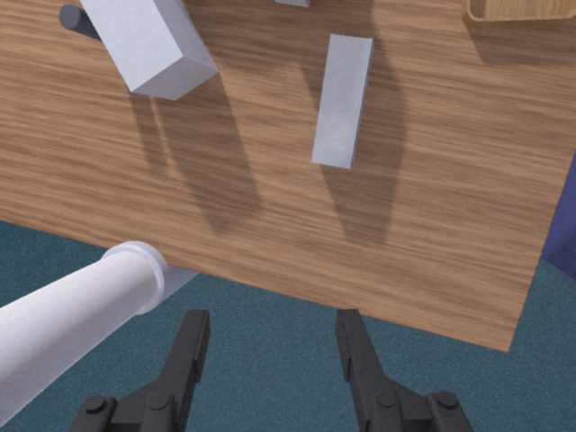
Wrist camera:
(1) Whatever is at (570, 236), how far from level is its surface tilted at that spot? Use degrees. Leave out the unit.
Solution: 90
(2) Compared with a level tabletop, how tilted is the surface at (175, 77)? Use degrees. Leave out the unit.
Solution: 90
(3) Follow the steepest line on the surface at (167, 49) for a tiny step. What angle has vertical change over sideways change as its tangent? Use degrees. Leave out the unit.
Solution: 0
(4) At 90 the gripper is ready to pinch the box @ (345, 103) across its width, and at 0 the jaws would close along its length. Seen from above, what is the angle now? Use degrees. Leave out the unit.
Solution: 82
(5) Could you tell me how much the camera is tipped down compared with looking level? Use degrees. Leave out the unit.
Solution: 75
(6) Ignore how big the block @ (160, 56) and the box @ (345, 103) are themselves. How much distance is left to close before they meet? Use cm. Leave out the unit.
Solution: 12.3
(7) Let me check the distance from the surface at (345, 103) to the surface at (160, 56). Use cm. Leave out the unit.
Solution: 17.3
